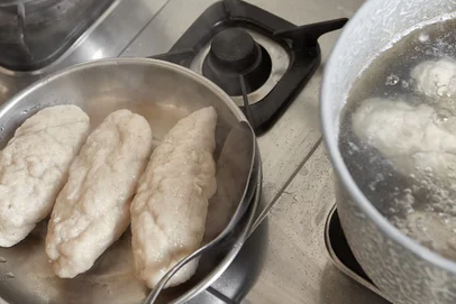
Does the black burner cap stretch wider than 80 millimeters? No
What does the stove burner at pixel (251, 55) measure across? 108 millimeters
Estimate the camera's range to the black burner cap. 785 millimeters
